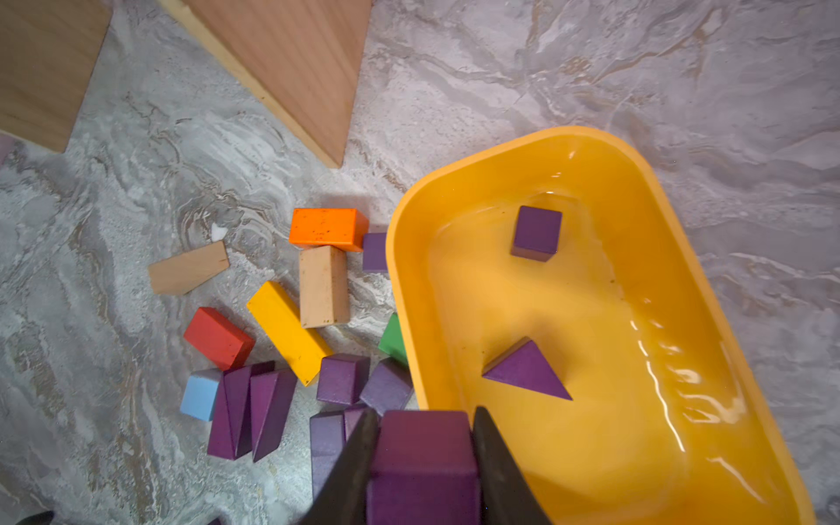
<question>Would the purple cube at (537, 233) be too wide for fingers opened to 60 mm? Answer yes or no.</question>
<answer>No.</answer>
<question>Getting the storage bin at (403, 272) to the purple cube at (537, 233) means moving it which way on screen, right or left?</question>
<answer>right</answer>
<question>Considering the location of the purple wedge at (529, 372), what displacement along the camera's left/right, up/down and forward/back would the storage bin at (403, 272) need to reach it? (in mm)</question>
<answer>right: 82, down: 60 and back: 5</answer>
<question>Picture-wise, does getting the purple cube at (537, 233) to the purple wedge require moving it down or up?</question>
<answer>down</answer>
